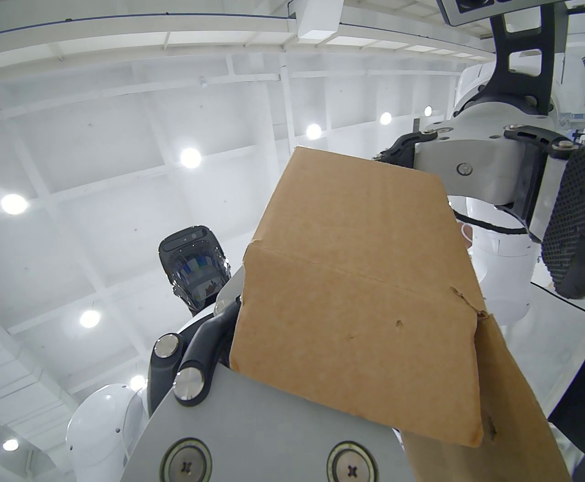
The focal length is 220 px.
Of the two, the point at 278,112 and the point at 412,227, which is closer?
the point at 412,227

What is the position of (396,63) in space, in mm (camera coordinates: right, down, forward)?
(2505, -3557, 4192)

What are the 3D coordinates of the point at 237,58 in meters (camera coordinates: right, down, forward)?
(-0.560, -2.615, 3.116)

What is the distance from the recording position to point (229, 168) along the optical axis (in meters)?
3.620

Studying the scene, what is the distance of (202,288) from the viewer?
20.72 inches

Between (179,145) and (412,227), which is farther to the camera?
(179,145)

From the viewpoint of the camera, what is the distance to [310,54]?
3465mm

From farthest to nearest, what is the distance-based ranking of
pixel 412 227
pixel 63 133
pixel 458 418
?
pixel 63 133
pixel 412 227
pixel 458 418

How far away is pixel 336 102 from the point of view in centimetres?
398.9

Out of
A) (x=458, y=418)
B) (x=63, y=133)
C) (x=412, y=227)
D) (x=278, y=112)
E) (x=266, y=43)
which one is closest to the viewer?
(x=458, y=418)

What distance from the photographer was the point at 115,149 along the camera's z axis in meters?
2.889

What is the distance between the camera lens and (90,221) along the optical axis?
3.073m

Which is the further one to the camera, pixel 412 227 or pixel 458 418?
pixel 412 227

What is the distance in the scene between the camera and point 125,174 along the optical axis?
9.977 ft

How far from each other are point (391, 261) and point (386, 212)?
25mm

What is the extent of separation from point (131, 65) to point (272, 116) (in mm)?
1986

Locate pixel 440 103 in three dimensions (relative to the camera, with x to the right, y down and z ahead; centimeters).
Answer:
(415.5, -333.3, 507.7)

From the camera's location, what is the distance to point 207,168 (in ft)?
11.419

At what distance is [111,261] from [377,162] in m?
4.195

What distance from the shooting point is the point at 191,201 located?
3565 millimetres

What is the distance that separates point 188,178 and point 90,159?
3.950 feet

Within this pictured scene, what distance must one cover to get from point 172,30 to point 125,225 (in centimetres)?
261.9

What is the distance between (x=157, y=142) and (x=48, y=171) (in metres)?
1.346
